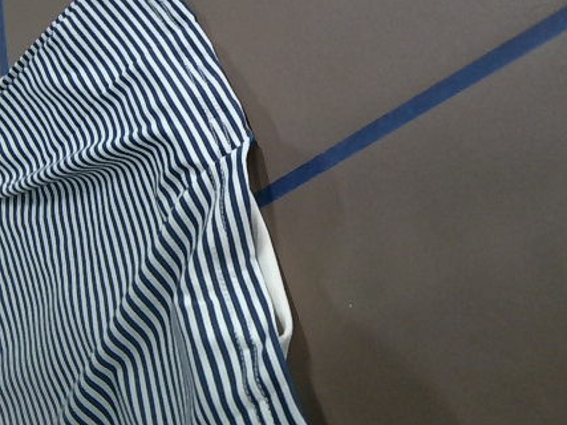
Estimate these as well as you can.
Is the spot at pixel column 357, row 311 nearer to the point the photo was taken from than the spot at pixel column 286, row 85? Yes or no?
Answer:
yes
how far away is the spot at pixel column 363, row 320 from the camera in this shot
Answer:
around 0.278 m
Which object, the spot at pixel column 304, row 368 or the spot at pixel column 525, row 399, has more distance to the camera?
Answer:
the spot at pixel column 304, row 368
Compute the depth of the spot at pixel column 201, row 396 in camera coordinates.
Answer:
around 0.271 m
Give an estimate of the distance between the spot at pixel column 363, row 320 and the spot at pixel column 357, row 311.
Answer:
around 0.005 m
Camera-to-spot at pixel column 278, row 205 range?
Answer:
around 0.319 m
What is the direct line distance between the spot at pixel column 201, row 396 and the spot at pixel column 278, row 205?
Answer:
around 0.102 m
